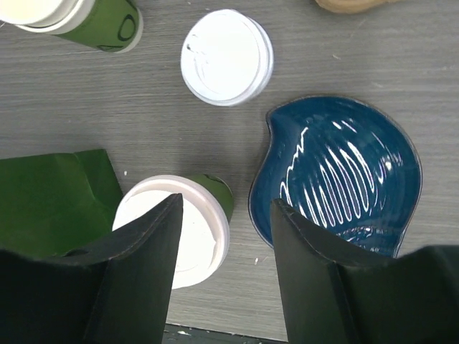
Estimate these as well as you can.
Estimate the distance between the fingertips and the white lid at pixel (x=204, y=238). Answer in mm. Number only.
62
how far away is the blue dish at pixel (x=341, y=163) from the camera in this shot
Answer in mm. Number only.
273
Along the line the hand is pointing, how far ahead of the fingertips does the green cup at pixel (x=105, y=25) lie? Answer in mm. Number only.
179
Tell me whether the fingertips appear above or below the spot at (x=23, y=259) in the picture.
above
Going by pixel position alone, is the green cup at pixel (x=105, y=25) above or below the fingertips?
above
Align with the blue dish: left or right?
right
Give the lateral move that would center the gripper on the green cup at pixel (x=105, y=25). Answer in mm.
110 to the left
